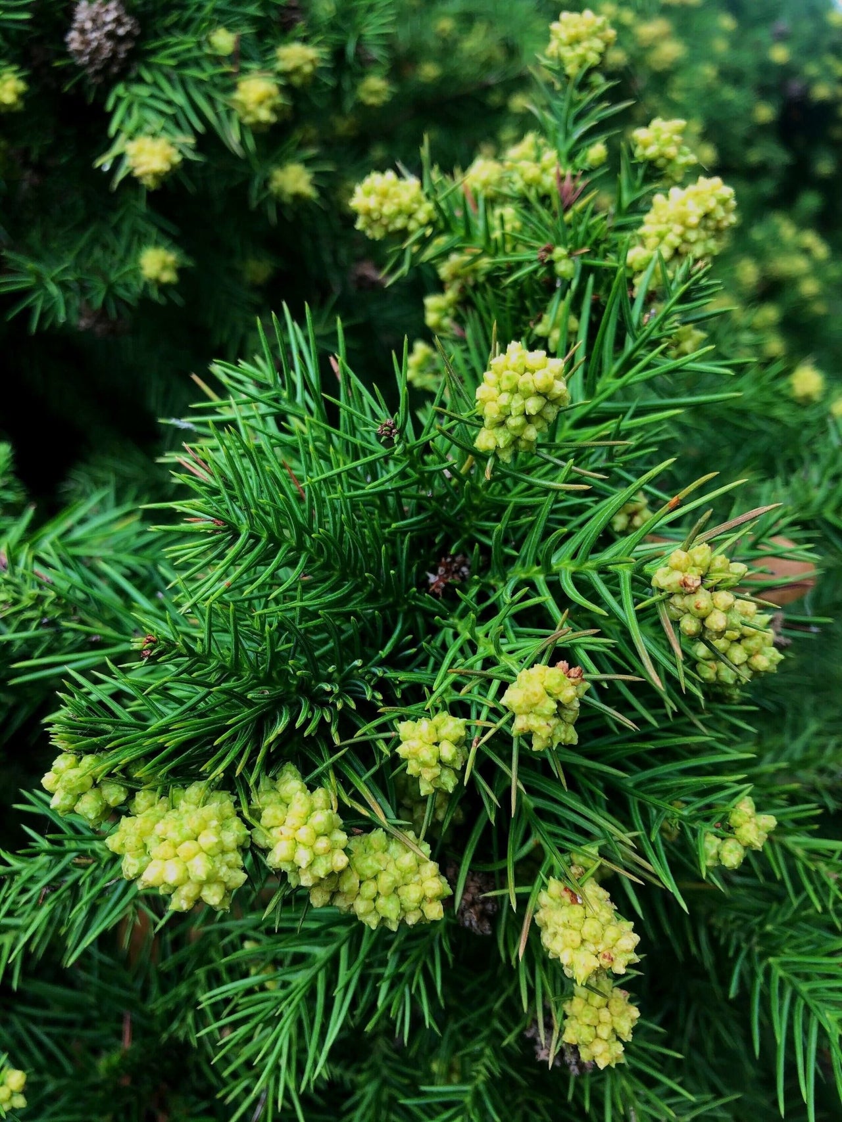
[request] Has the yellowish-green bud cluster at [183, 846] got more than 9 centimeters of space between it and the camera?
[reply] yep
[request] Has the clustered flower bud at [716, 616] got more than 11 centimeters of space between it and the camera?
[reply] yep
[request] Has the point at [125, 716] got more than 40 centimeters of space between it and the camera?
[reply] nope
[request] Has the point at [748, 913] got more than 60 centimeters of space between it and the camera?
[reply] nope
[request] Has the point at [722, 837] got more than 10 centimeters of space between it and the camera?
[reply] yep
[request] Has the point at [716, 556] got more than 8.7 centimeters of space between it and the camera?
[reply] yep
